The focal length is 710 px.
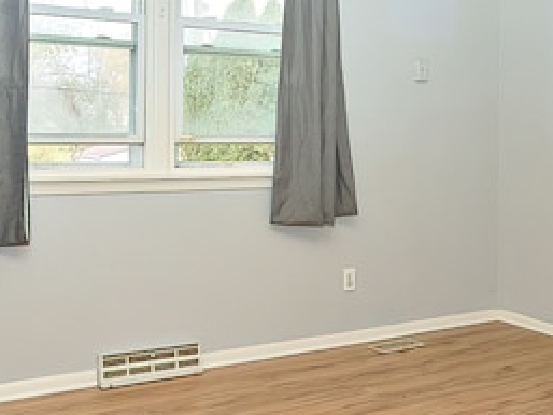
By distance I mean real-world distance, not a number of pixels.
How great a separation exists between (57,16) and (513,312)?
3090 mm

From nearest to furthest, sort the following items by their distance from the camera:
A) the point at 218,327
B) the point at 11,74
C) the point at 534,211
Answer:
the point at 11,74, the point at 218,327, the point at 534,211

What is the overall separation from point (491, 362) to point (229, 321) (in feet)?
4.34

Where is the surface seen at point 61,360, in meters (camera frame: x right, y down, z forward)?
(-0.94, 0.66, 3.17)

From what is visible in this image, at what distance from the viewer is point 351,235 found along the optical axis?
152 inches

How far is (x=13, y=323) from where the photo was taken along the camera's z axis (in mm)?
3057

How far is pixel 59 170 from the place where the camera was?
10.3 ft

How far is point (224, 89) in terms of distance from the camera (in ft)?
11.6

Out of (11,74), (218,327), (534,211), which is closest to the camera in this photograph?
(11,74)

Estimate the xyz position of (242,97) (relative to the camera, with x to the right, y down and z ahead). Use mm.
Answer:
(-176, -565, 3595)

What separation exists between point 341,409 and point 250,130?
1430 mm

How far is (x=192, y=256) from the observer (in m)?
3.44

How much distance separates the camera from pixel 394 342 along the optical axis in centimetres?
392

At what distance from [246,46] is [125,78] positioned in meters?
0.65

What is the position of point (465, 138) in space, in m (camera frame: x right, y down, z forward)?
(1.13, -0.42, 4.22)

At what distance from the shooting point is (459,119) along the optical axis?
4.18 meters

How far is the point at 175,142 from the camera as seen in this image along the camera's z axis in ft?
11.1

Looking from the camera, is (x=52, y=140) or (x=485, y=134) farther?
(x=485, y=134)

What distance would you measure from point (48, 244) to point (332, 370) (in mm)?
1451

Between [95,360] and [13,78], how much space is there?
4.21 ft

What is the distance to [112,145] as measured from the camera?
3.29 metres

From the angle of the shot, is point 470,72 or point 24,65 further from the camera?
point 470,72
